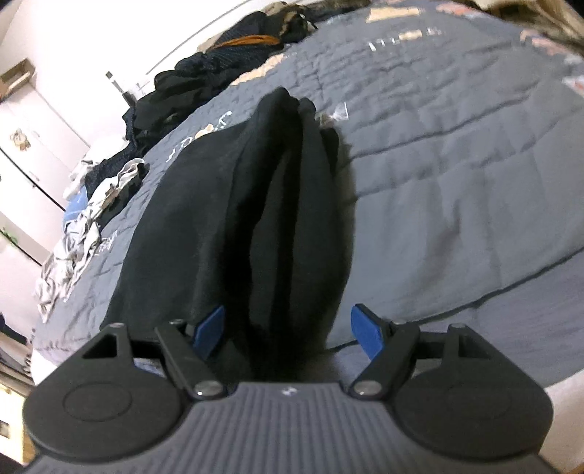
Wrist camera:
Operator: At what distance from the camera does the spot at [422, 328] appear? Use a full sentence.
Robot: From where the picture was taken, the spot at [422, 328] is about 149 millimetres away.
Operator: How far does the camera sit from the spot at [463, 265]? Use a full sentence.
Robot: The spot at [463, 265] sits 150 millimetres from the camera.
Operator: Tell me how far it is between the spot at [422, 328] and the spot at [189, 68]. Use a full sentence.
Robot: The distance of the spot at [422, 328] from the spot at [189, 68] is about 1115 millimetres.
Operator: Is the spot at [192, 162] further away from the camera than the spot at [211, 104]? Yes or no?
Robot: no
